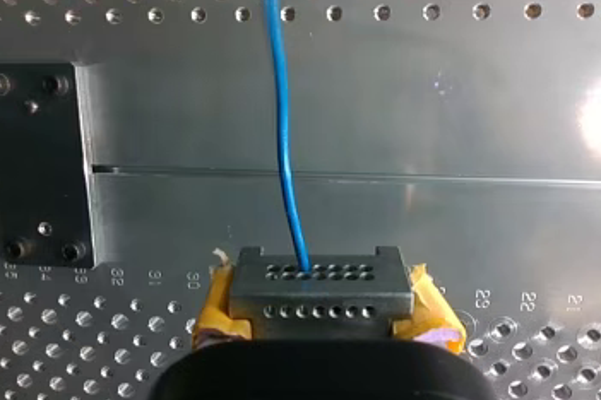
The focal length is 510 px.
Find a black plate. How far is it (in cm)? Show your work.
Location: (35, 164)
Endpoints: (26, 64), (46, 265)
Size in the image = √((46 - 26)² + (265 - 64)²) = 202 px
Physical size ≈ 9.8 cm
Distance = focal length × physical size / size in the image = 510 × 9.8 / 202 = 24.7 cm
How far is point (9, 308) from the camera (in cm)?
27.7
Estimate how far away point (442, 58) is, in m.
0.217
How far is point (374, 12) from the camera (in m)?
0.217
